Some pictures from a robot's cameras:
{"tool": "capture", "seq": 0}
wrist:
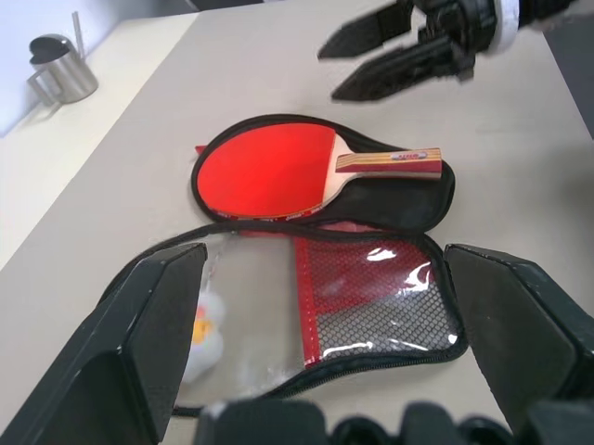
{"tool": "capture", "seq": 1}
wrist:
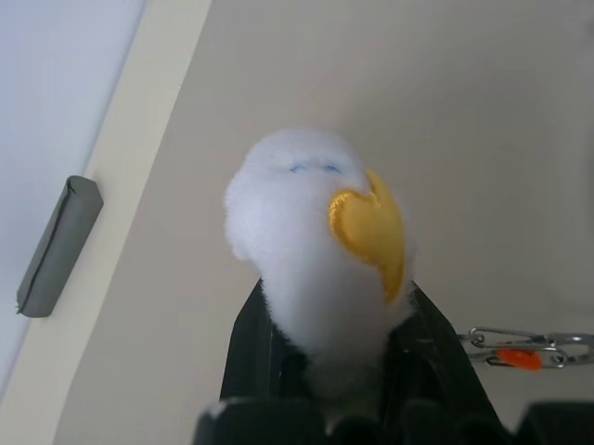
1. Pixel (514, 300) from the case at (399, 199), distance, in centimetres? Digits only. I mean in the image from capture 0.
26.0
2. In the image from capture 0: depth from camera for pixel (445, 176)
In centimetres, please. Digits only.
33.3
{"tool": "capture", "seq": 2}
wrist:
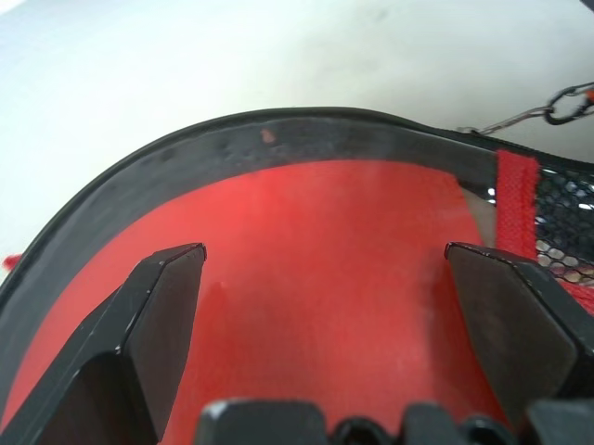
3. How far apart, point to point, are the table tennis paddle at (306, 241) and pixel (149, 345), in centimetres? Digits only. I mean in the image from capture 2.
6.2
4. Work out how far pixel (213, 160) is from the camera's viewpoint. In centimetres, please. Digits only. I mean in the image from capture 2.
13.5
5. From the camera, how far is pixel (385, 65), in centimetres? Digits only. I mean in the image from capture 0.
21.9
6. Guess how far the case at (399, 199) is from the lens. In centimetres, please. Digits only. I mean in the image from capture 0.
32.4
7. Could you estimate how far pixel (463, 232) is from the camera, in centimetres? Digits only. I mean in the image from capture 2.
10.8
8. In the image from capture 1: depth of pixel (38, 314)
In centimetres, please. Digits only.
40.3
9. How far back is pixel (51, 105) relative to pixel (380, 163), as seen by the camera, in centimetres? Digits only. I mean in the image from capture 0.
25.9
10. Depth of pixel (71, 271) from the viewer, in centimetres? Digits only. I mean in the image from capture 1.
40.7
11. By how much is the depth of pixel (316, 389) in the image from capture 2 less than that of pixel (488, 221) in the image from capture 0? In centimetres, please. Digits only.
21.4
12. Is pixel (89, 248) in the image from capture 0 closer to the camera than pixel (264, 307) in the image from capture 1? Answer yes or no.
no
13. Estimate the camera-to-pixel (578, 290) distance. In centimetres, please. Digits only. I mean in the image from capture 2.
9.3
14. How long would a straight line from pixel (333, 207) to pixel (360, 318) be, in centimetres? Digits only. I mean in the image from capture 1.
2.0
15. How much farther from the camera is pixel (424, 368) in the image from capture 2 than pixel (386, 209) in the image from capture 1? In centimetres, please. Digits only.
2.6
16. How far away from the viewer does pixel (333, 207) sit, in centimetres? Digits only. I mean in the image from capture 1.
6.1
